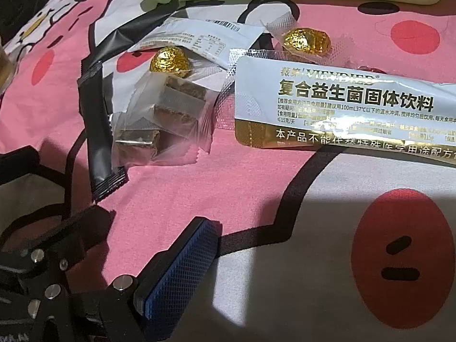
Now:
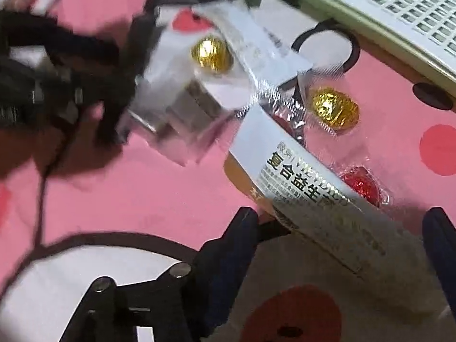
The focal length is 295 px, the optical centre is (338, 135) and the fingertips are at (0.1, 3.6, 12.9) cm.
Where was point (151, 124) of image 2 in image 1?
[145, 140]
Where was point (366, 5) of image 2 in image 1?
out of view
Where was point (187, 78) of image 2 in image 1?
[160, 79]
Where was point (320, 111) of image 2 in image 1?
[298, 46]
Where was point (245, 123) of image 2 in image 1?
[237, 80]
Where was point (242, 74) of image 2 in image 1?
[207, 64]
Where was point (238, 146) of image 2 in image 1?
[242, 105]
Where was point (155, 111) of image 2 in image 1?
[144, 126]
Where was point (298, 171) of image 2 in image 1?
[313, 82]
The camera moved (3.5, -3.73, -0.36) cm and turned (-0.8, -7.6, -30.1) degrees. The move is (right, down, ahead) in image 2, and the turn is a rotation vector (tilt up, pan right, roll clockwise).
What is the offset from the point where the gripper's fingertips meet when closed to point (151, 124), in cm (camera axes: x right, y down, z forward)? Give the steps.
Match in image 1: (145, 140)
Lens distortion: too large to triangulate
Depth by eye ≈ 13.6 cm
Right of the camera ≈ -10.1 cm
Down from the camera ≈ -0.6 cm
From the fingertips = (right, down, depth) - fingertips = (-10.1, -0.6, 13.6) - (0.1, 3.6, 12.9) = (-10.2, -4.2, 0.7) cm
Would closing now pinch that exact spot? no
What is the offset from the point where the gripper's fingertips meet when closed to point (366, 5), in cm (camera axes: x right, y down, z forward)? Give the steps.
Match in image 1: out of view, so can't triangulate
Depth by eye ≈ 18.5 cm
Right of the camera ≈ 1.9 cm
Down from the camera ≈ -8.7 cm
From the fingertips = (right, down, depth) - fingertips = (1.9, -8.7, 18.5) - (0.1, 3.6, 12.9) = (1.8, -12.3, 5.6) cm
Would closing now pinch that exact spot? no
